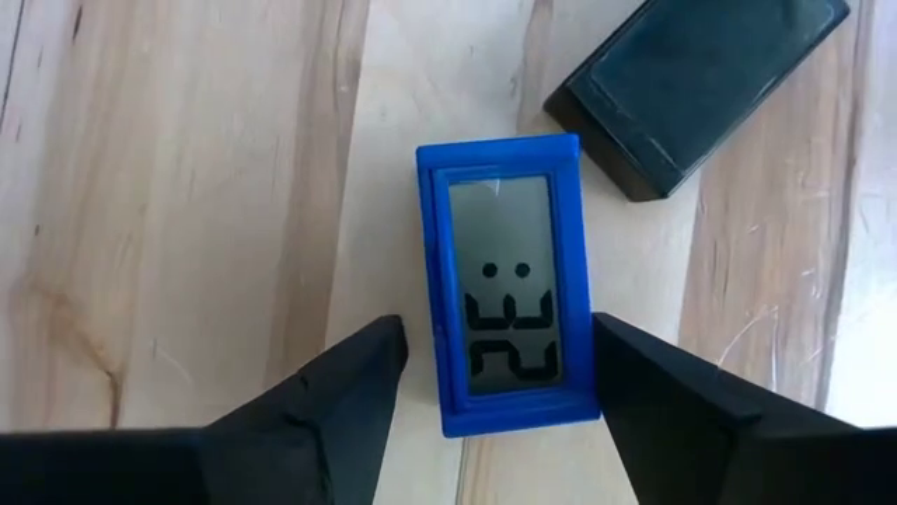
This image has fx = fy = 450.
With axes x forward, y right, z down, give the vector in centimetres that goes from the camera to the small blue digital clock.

[8.1, 0.7, -1.2]

